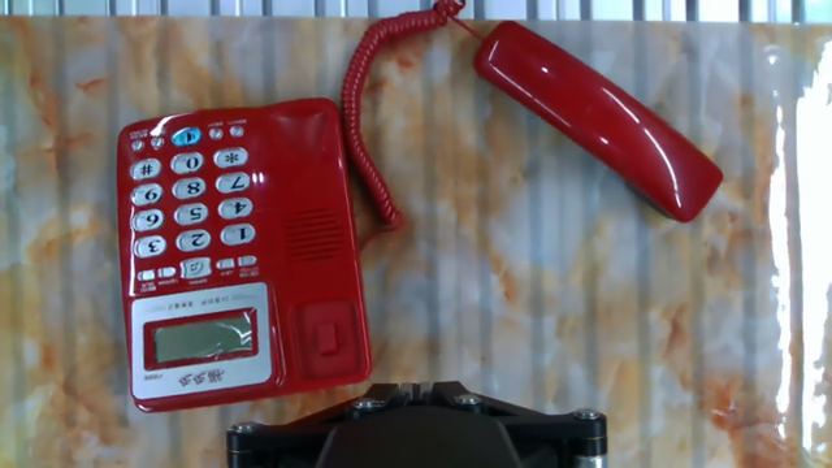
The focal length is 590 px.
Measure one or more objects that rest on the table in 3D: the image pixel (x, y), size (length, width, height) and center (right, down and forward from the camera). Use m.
1. red telephone handset: [241, 274], [0.200, 0.161, 0.068], [-0.123, 0.011, 0.419] m

